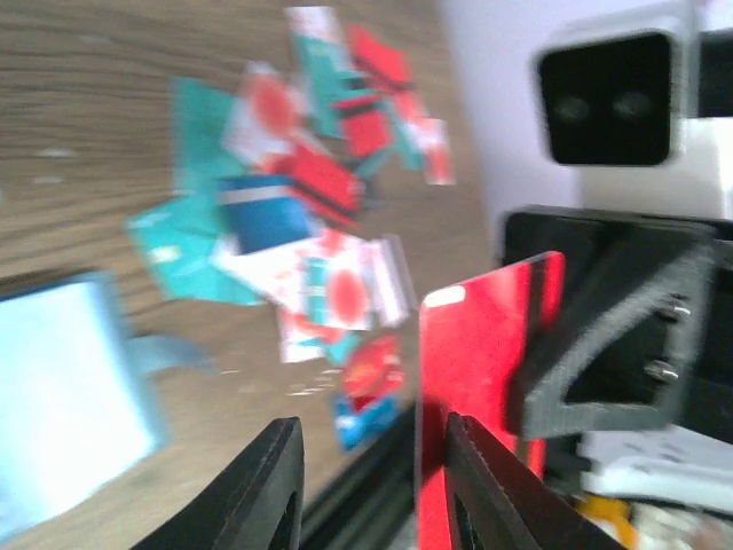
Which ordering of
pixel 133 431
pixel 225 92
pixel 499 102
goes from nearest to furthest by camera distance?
pixel 133 431 → pixel 225 92 → pixel 499 102

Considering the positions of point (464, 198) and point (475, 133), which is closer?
point (464, 198)

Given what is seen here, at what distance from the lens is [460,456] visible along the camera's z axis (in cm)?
8.0

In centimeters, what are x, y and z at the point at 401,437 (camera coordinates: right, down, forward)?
(3.0, 15.8, 44.7)

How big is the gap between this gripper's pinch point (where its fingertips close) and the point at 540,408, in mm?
43

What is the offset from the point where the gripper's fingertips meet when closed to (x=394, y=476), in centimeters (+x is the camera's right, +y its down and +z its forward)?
(2.2, 15.4, 33.4)

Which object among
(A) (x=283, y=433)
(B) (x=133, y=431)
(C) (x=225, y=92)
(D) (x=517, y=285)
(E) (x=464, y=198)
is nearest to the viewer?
(A) (x=283, y=433)

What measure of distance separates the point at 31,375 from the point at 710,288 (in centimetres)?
27.2

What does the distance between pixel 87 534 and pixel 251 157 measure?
0.25m

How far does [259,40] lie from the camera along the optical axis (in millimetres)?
354

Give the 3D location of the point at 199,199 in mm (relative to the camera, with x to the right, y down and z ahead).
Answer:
(-113, -52, 295)

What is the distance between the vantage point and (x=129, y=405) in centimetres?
23.1

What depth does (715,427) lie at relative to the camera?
0.473 ft

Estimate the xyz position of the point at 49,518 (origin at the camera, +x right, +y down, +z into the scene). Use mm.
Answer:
(-143, 106, 197)

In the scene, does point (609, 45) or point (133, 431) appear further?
point (133, 431)

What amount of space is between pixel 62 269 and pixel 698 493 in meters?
0.49

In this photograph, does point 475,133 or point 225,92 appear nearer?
point 225,92

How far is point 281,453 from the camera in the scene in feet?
0.25

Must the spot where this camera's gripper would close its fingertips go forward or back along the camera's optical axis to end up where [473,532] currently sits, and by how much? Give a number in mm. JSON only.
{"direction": "back", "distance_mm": 18}

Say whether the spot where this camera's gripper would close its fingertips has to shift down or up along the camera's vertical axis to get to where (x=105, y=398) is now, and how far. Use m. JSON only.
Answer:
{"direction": "down", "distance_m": 0.025}

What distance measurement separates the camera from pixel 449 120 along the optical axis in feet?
2.05

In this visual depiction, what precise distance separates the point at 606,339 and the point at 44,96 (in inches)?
11.00

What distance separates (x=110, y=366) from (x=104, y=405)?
0.02m

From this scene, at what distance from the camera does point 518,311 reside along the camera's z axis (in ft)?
0.36

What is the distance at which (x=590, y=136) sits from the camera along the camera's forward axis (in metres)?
0.15

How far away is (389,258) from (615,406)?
0.35 meters

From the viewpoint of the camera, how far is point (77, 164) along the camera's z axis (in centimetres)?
23.9
